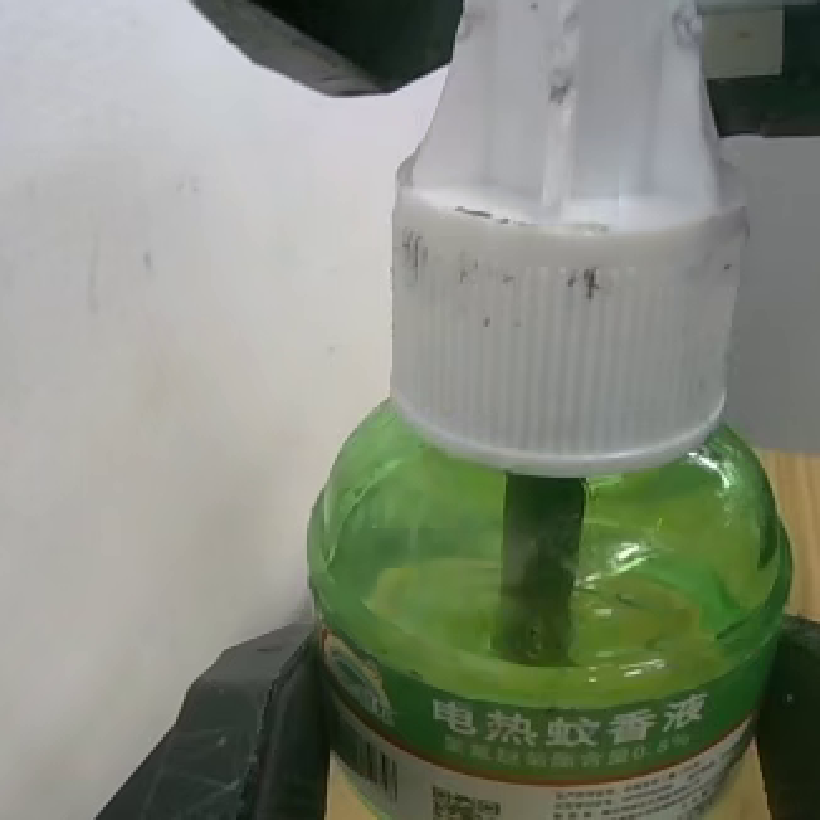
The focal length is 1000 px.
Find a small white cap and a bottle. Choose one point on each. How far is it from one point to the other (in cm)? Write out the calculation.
Small white cap: at (572, 227), depth ≈ 6.3 cm
Bottle: at (549, 562), depth ≈ 7.4 cm
Gap across the image ≈ 2.1 cm
Depth gap = 7.4 - 6.3 = 1.1 cm
Straight-line distance = √(gap across the image² + depth gap²) = √(2.1² + 1.1²) = 2.4 cm
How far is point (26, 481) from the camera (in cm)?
23.6
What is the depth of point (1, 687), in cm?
24.0
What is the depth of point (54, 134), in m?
0.224
